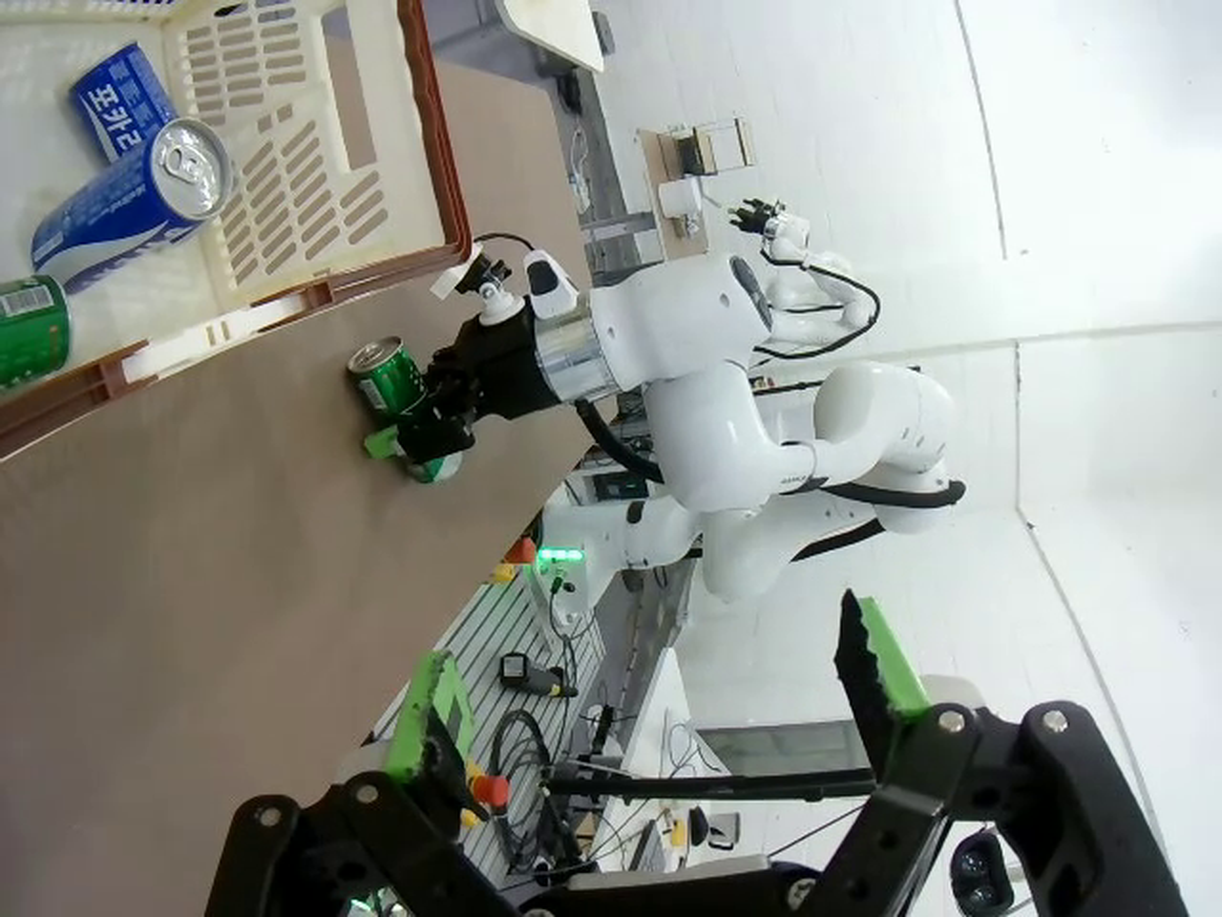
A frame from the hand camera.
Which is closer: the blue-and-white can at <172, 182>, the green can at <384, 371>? the blue-and-white can
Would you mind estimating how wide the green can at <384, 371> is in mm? about 51 mm
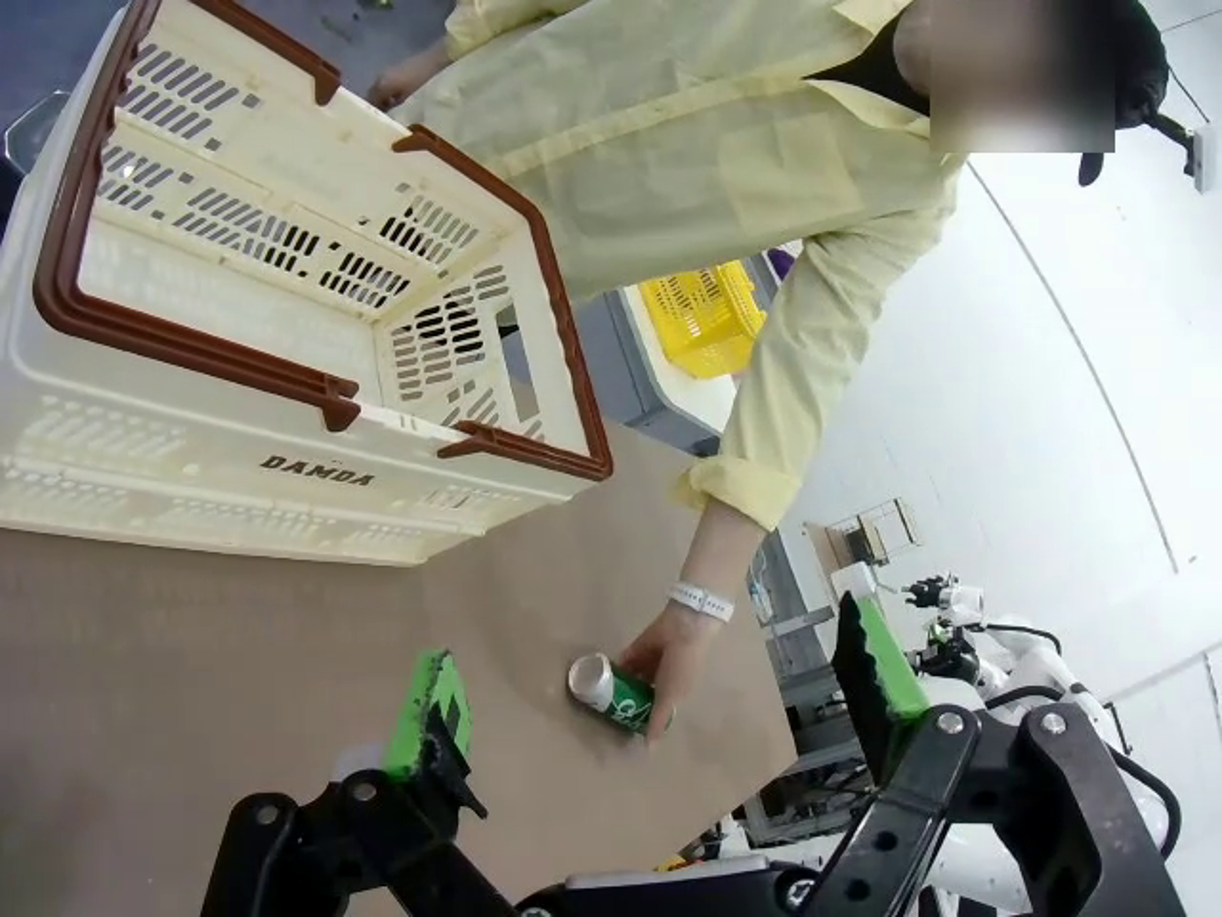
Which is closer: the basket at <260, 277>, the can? the basket
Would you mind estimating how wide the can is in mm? about 47 mm
